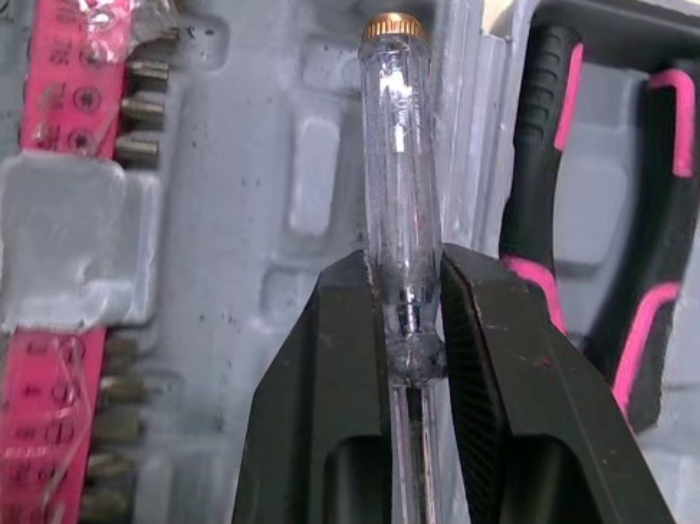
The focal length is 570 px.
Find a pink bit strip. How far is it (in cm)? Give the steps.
Pixel: (670, 78)
Edges: (667, 69), (694, 165)
Size in the image = √((694 - 667)² + (165 - 69)²) = 100 px
Real size ≈ 2.5 cm
Distance = focal length · real size / size in the image = 570 · 2.5 / 100 = 14.2 cm
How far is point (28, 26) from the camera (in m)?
0.107
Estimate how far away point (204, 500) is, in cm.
11.6
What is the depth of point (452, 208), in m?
0.121
